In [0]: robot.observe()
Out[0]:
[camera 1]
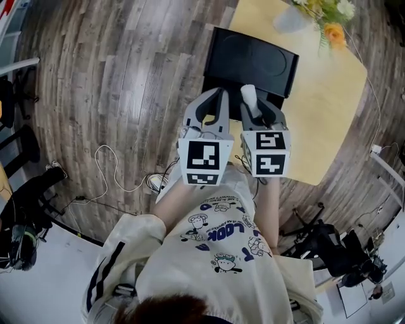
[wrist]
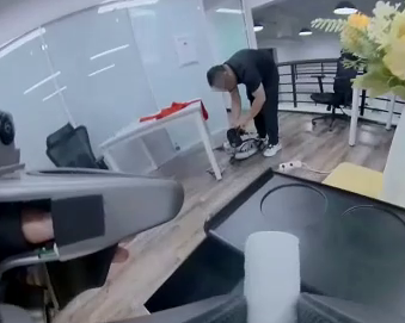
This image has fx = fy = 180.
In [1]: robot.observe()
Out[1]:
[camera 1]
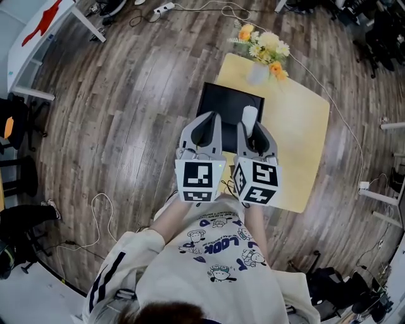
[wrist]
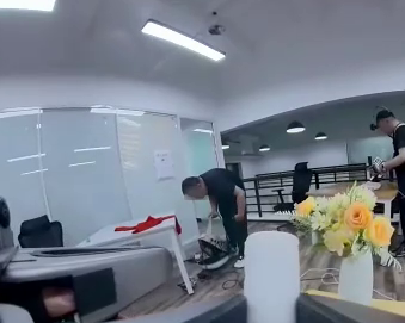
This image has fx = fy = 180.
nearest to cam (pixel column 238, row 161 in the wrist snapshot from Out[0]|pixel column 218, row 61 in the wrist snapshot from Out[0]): pixel column 238, row 161 in the wrist snapshot from Out[0]
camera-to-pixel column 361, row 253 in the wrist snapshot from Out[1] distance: 0.18 m
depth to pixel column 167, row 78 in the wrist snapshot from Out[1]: 3.65 m
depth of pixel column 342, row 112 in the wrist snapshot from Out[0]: 2.33 m
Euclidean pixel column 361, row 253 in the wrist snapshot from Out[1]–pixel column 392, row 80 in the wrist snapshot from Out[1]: 3.30 m
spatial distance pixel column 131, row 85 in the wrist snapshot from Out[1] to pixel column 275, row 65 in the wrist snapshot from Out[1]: 2.54 m
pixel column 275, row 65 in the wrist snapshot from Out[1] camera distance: 3.31 m
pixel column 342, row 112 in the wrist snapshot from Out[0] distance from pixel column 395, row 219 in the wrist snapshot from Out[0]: 3.07 m
